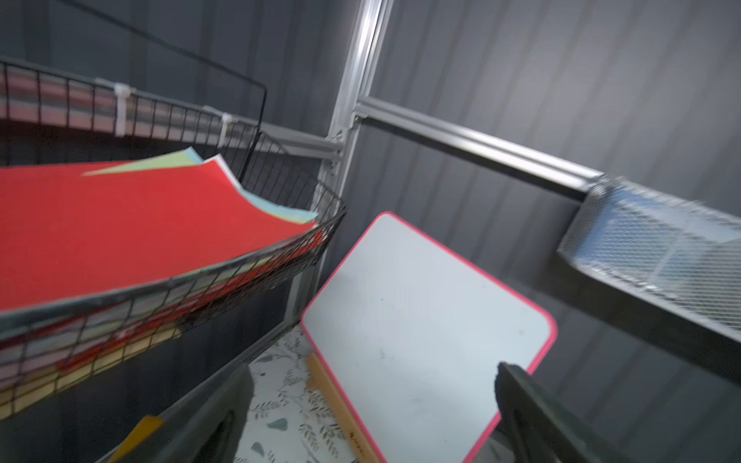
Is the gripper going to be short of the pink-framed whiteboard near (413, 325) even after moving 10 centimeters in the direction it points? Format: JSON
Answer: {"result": true}
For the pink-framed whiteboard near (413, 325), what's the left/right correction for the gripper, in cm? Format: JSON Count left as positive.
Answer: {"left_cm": -6.8}
